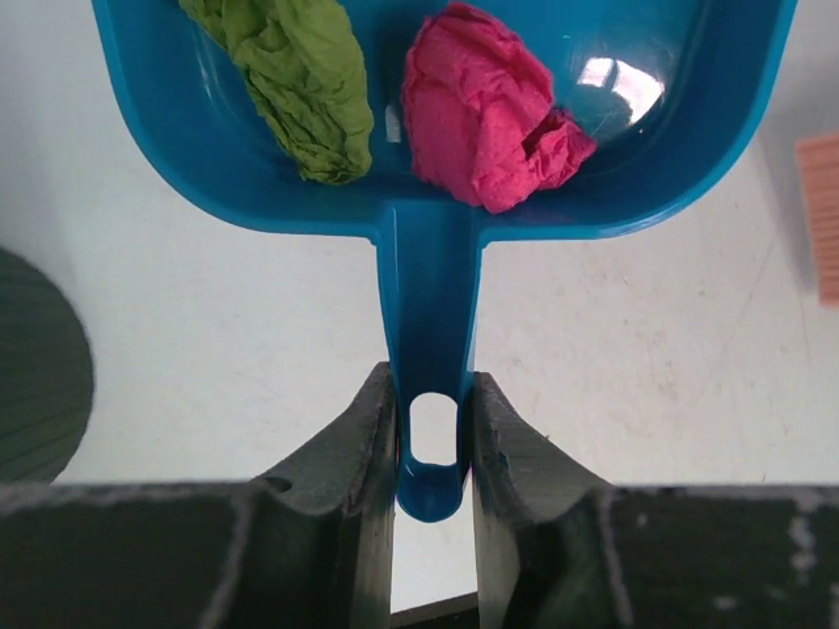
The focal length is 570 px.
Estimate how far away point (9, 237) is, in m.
0.351
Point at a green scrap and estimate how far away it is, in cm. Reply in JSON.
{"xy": [300, 85], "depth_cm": 10.9}
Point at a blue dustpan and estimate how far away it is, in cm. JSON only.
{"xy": [184, 143], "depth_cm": 10.9}
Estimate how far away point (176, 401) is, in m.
0.362
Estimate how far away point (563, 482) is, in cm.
7.6
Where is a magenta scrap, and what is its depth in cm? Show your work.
Location: (485, 110)
Opposite edges: (413, 154), (546, 68)
Span in the image = sqrt((546 - 413)^2 + (154 - 68)^2) = 158 px
Physical span ≈ 3.0 cm
Distance from the camera = focal length * physical span / span in the image = 570 * 3.0 / 158 = 10.8 cm
